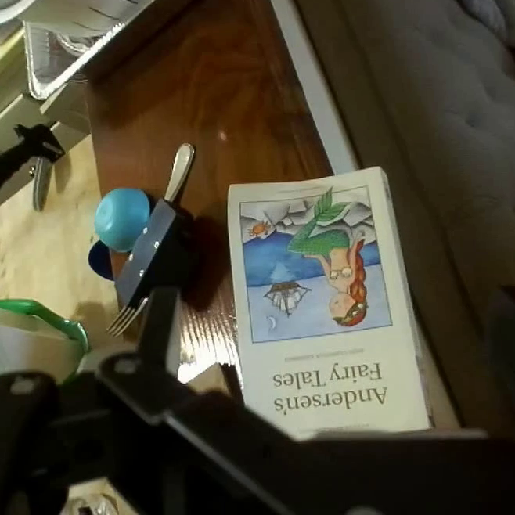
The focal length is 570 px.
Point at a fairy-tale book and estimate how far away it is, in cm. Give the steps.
Position in the image: (323, 280)
Edges: (236, 318), (408, 297)
Span in the image = √((408 − 236)² + (318 − 297)²) = 173 px
Actual span ≈ 13.3 cm
Distance = focal length × actual span / span in the image = 570 × 13.3 / 173 = 43.8 cm
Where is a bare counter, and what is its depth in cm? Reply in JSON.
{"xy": [210, 100], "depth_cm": 62.6}
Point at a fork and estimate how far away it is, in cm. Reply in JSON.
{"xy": [178, 174], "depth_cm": 61.9}
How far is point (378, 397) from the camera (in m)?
0.402
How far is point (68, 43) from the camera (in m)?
0.739
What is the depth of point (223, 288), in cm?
56.4
